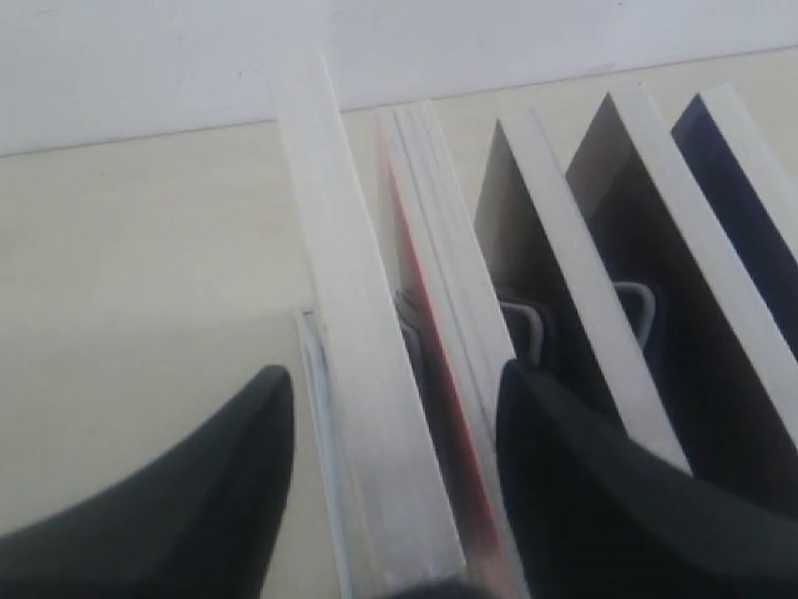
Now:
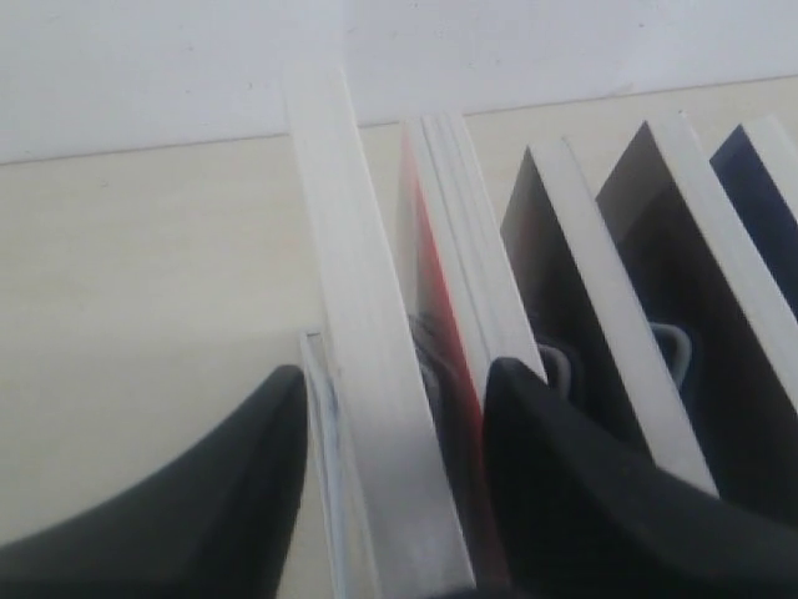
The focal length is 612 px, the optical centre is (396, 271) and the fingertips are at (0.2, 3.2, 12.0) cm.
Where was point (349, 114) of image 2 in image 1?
[331, 100]
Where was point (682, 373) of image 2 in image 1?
[647, 330]
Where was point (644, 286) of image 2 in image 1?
[611, 254]
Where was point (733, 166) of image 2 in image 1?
[693, 135]
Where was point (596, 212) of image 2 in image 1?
[566, 187]
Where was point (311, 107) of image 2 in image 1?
[293, 90]
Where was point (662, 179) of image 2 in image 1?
[627, 150]
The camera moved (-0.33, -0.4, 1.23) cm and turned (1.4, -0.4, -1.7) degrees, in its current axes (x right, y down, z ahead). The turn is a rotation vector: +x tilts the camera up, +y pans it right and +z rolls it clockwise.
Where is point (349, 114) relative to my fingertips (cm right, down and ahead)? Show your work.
Match in image 1: (331, 100)
Lens distortion: small
Corrected for the turn = (331, 100) rotated by (-1.4, 0.4, 1.7) degrees = (341, 114)
Shift in x = 341 − 349 = -8 px, too small to triangulate
Depth ≈ 16.8 cm
Right of the camera = (x − centre x) × depth / focal length = (349 − 396) × 16.8 / 612 = -1.3 cm
Down from the camera = (y − centre y) × depth / focal length = (114 − 271) × 16.8 / 612 = -4.3 cm
Offset = (right, down, depth) − fingertips = (-1.3, -4.3, 16.8) − (0.2, 3.2, 12.0) = (-1.5, -7.5, 4.8) cm
Between the fingers? no
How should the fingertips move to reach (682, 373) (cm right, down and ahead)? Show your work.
Match in image 1: (647, 330)
Lens distortion: small
Corrected for the turn = (647, 330) rotated by (-1.4, 0.4, 1.7) degrees = (651, 353)
Shift in x = 651 − 682 = -31 px
Pixels from centre = 651 − 396 = 255 px
Depth = (focal length × move right − pixels from centre × move ahead) / shift = (612 × (-0.33) − 255 × 1.23) / (-31) = (-201.96 − 313.65) / (-31) = -515.61 / (-31) = 16.6 cm
Right of the camera = (x − centre x) × depth / focal length = (682 − 396) × 16.6 / 612 = 7.8 cm
Down from the camera = (y − centre y) × depth / focal length = (373 − 271) × 16.6 / 612 = 2.8 cm
Offset = (right, down, depth) − fingertips = (7.8, 2.8, 16.6) − (0.2, 3.2, 12.0) = (7.6, -0.4, 4.6) cm
Between the fingers? no
